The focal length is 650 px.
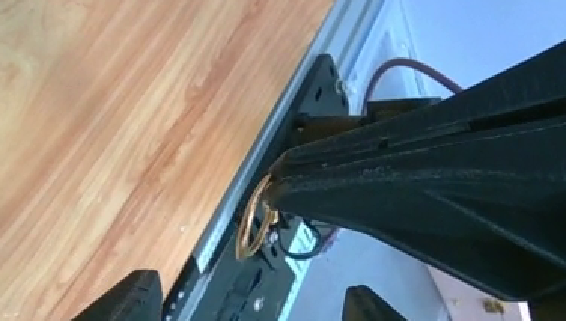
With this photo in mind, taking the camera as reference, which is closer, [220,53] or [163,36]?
[163,36]

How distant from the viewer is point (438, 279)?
889 mm

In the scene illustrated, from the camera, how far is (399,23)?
77.1 cm

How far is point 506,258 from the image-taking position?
0.583 ft

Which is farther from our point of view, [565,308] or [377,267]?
[377,267]

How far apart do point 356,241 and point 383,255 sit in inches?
3.27

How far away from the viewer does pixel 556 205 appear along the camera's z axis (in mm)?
160

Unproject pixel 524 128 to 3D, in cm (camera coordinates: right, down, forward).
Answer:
(5.2, -0.7, 14.3)

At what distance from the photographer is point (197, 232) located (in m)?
0.436

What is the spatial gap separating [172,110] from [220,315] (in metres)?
0.151

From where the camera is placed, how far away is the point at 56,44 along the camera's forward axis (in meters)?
0.333

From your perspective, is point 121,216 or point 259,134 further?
point 259,134

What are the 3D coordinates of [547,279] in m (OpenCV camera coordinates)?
(0.069, 0.032, 0.172)

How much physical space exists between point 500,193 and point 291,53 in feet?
1.347

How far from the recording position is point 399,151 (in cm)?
15.2

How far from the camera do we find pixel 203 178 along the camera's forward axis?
1.454 feet

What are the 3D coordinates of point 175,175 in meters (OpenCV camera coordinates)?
(-0.070, 0.010, 0.417)

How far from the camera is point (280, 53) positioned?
21.00 inches

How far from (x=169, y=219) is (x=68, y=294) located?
9.1cm

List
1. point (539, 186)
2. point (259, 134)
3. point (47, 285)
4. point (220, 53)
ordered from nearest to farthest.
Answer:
1. point (539, 186)
2. point (47, 285)
3. point (220, 53)
4. point (259, 134)

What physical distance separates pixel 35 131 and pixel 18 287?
7.7cm

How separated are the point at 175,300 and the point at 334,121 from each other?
204 millimetres

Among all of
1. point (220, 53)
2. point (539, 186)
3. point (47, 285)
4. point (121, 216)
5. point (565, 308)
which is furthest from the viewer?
point (220, 53)
